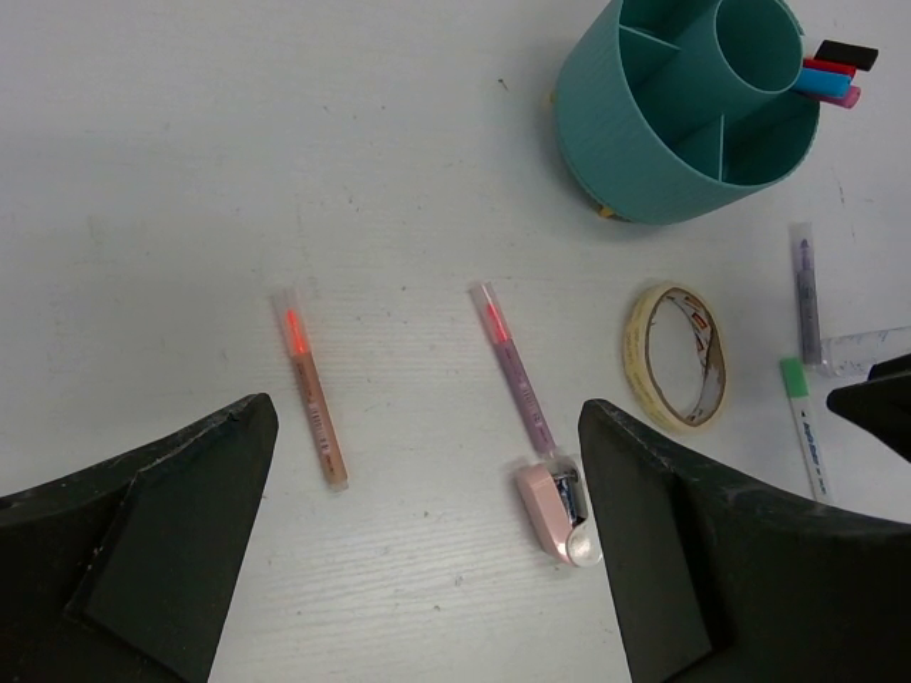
How far am I from the orange pen at column 286, row 299, measured at the fingertips? Answer in a sentence. That's about 20.2 centimetres.
Along the line the hand is pointing, how far ahead of the fingertips does the thin purple-tinted pen at column 481, row 292 lie? Tell me briefly. About 17.3 centimetres along the axis.
If we only count the gripper's forward direction, how far is the round teal plastic divided organizer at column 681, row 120 from the fingertips? Tell me briefly. Something like 23.7 centimetres.
What left-right shift would put the TCP in line with the round teal plastic divided organizer? Answer in a sentence. It's 14.6 centimetres to the right.
Determine the left-right offset of the thin purple-tinted pen at column 481, row 292 from the fingertips. Tell me briefly. 2.8 centimetres to the right, approximately.
